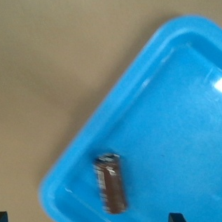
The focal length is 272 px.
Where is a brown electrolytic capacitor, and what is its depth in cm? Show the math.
Position in the image: (110, 182)
Edges: (105, 154), (114, 213)
Size in pixels = sqrt((114 - 105)**2 + (213 - 154)**2) = 60 px
True size ~ 6.4 cm
Distance = focal length * true size / size in pixels = 272 * 6.4 / 60 = 29.0 cm
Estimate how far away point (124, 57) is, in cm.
28.3
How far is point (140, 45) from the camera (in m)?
0.28
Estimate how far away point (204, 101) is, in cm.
28.1
